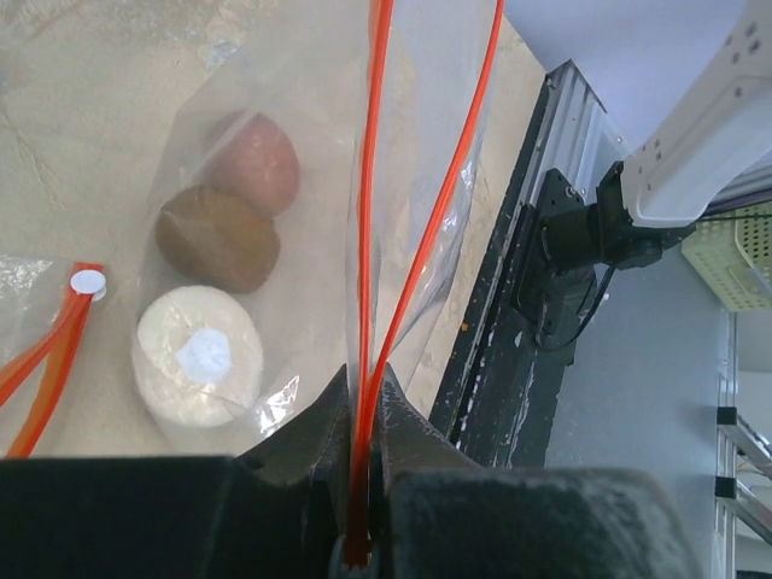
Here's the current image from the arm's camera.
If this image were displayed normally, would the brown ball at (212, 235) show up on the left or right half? left
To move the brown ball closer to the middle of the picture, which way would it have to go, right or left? right
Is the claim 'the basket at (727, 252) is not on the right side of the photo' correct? no
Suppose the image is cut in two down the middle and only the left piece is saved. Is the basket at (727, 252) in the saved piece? no
